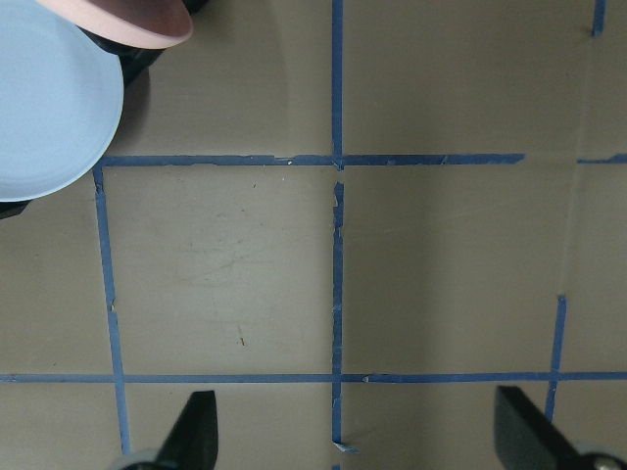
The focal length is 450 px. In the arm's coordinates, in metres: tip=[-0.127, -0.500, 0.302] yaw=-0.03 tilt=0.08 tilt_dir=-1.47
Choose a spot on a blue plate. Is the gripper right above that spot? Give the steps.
Blue plate: at (50, 107)
Where the gripper would land: (327, 235)
Error right in the picture ~ -0.254 m
Error up in the picture ~ 0.131 m
Picture right, in the arm's axes = (cos(yaw), sin(yaw)) = (cos(-0.03), sin(-0.03)) = (1.000, -0.030)
Picture up, in the arm's axes = (-sin(yaw), cos(yaw)) = (0.030, 1.000)
Move = error right * picture right + error up * picture up = -0.254 * (1.000, -0.030) + 0.131 * (0.030, 1.000) = (-0.250, 0.139) m
Goal = tip + move = (-0.127, -0.500) + (-0.250, 0.139) = (-0.377, -0.361) m
Length of the move = sqrt((-0.250)**2 + 0.139**2) = 0.286 m
Lined up (within 0.02 m)? 0.286 >= 0.02, so no
